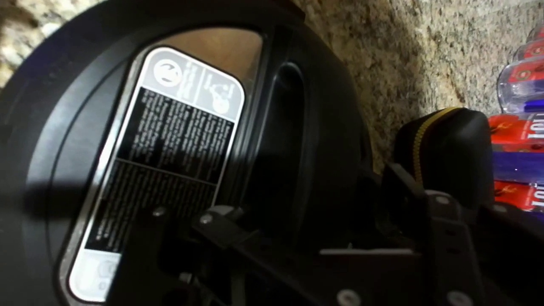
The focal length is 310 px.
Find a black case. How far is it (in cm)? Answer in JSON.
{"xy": [450, 157], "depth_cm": 26.2}
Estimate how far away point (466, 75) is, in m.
0.371
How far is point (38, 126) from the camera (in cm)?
10.4
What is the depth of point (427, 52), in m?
0.320
